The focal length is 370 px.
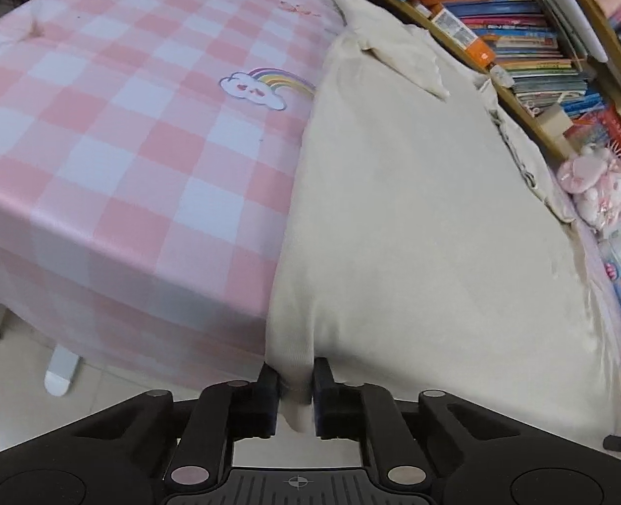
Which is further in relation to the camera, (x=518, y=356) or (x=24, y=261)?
(x=518, y=356)

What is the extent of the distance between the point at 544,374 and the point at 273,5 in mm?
401

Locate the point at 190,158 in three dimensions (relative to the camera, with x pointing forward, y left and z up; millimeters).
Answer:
(154, 53, 42)

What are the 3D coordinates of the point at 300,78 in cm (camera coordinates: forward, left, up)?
(24.3, 0.6, 12.4)

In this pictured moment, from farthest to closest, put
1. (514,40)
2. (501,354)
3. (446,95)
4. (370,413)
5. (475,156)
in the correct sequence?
(514,40), (446,95), (475,156), (501,354), (370,413)

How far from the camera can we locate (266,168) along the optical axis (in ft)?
0.579

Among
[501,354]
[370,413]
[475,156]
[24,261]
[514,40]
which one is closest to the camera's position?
[370,413]

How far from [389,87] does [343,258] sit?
0.760ft

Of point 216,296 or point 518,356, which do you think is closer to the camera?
point 216,296

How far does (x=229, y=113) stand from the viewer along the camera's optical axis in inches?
7.20

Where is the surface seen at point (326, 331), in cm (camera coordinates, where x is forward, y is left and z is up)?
(14.0, -0.6, -3.0)

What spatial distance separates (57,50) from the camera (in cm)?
14.0

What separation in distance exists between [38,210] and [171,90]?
97mm

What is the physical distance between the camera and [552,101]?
25.58 inches

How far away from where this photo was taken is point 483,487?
50 millimetres

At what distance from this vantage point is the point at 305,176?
18.0 centimetres

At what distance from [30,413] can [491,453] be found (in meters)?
0.852

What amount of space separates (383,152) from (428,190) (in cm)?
4.3

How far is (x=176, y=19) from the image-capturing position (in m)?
0.206

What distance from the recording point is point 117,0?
186 mm

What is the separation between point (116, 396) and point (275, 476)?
0.798 m

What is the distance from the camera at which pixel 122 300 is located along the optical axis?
5.24 inches
